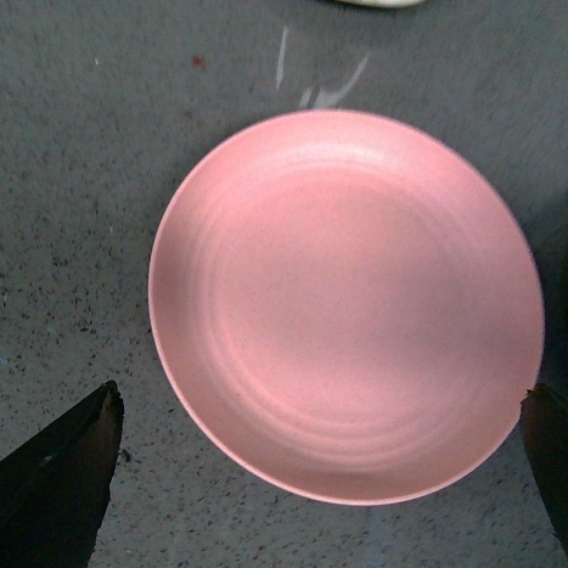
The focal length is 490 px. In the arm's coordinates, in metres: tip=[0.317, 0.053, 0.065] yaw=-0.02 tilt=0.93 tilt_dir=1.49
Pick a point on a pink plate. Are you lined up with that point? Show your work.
Pink plate: pixel (346, 298)
Spot straight below the gripper: (261, 459)
Offset right in the picture: about 0.049 m
Offset up in the picture: about 0.094 m
Picture right, in the arm's axes = (cos(yaw), sin(yaw)) = (cos(-0.02), sin(-0.02)) = (1.000, -0.020)
Picture up, in the arm's axes = (-sin(yaw), cos(yaw)) = (0.020, 1.000)
Move = offset right * picture right + offset up * picture up = 0.049 * (1.000, -0.020) + 0.094 * (0.020, 1.000) = (0.051, 0.093) m
Goal = tip + move = (0.317, 0.053) + (0.051, 0.093) = (0.368, 0.146) m
Length of the move = sqrt(0.051^2 + 0.093^2) = 0.106 m
Lined up (within 0.02 m)? 0.106 >= 0.02, so no
